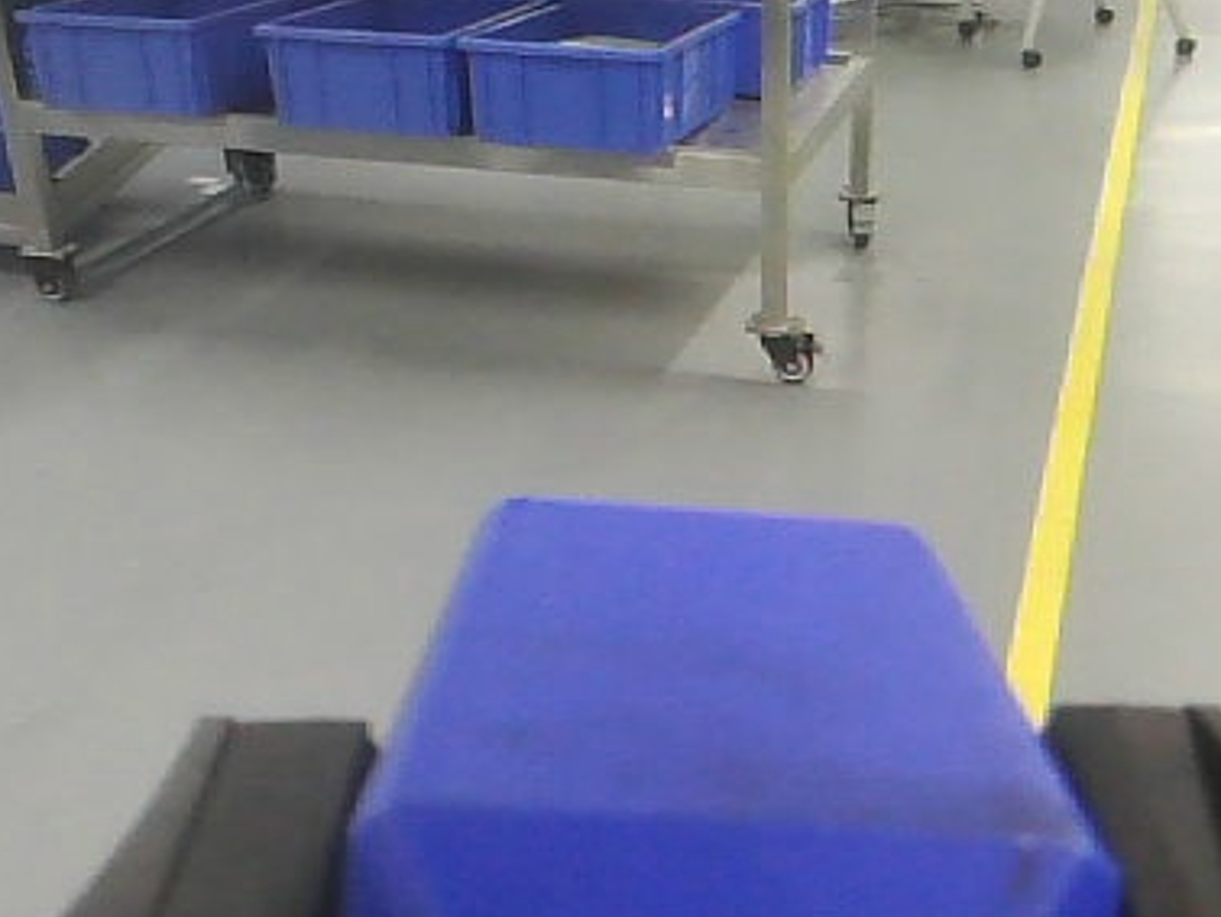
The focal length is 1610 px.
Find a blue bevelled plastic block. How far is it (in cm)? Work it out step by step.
Pixel: (727, 850)
Edge pixels: (348, 858), (1109, 858)
Apparent span = 1109 − 348 = 761 px
Actual span ≈ 3.9 cm
Depth = focal length × actual span ÷ apparent span = 1610 × 3.9 ÷ 761 = 8.3 cm
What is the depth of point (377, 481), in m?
2.29
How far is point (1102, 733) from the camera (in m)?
0.10
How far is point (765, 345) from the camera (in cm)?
249.6
